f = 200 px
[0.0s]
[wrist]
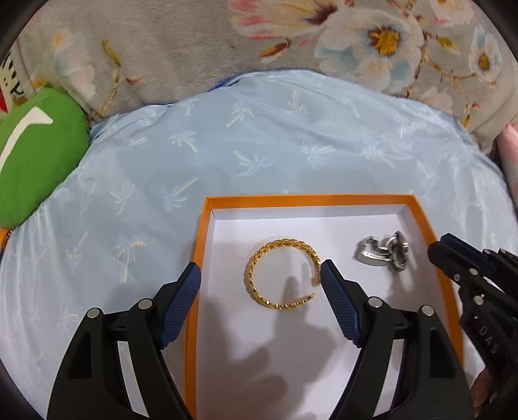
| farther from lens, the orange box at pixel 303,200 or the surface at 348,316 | the orange box at pixel 303,200 |
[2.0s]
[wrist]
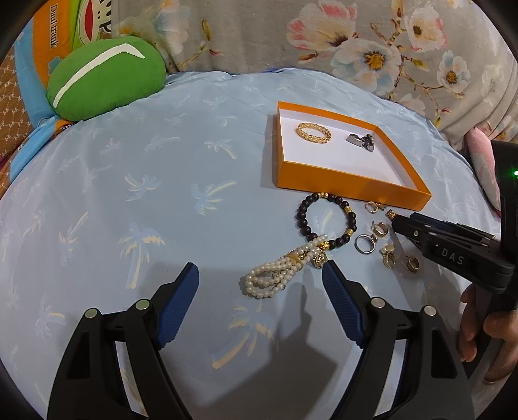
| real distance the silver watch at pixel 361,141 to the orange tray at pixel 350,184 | 7 inches |
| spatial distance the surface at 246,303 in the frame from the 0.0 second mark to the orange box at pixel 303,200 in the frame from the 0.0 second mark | 4 inches |
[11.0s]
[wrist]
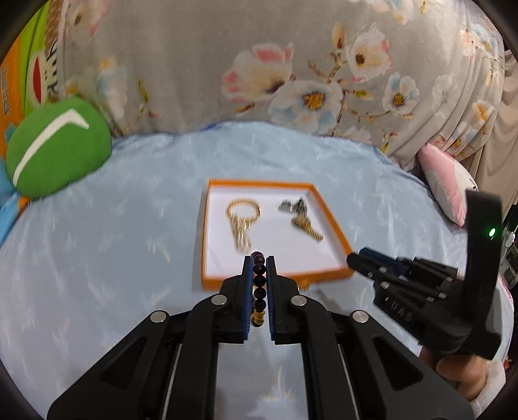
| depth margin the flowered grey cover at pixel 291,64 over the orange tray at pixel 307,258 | 5 inches |
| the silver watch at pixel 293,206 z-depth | 14 inches |
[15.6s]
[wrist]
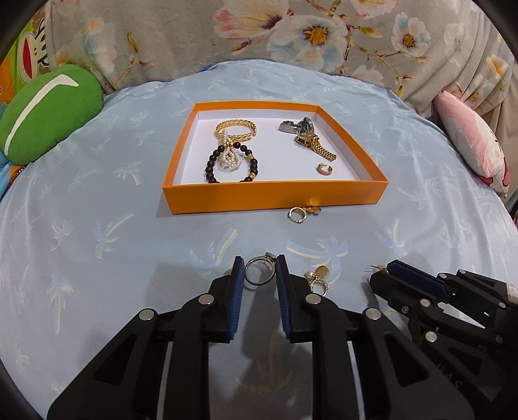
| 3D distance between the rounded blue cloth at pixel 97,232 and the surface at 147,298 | 3 inches |
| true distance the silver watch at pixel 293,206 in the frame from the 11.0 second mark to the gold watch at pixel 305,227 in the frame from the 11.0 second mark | 2 inches |
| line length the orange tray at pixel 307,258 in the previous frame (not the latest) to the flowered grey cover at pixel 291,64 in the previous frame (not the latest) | 18 inches |
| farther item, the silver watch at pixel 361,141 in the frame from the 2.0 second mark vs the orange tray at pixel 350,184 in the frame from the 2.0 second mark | the silver watch |
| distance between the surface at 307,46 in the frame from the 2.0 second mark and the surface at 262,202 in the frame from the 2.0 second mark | 20 inches |
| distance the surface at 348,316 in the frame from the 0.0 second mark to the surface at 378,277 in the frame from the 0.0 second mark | 4 inches |
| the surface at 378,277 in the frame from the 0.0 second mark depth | 6 inches |
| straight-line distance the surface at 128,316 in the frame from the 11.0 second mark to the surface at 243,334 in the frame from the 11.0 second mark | 8 inches |
